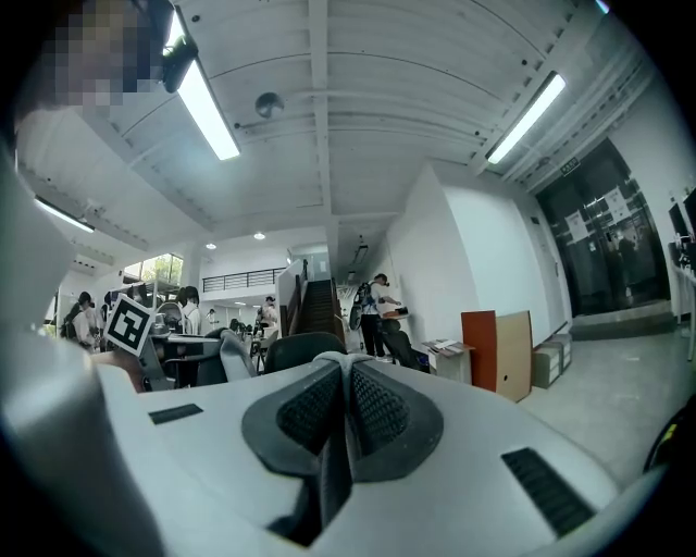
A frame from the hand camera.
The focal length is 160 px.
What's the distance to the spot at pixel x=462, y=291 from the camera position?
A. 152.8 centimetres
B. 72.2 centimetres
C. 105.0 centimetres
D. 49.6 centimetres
A
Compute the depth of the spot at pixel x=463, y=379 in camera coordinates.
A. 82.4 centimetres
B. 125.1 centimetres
B
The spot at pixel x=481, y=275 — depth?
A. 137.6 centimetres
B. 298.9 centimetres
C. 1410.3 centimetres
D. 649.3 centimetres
A
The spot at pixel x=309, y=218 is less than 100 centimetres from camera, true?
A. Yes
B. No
B
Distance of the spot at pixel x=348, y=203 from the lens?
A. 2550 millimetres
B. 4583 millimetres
A
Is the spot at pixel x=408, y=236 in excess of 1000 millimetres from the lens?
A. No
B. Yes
B
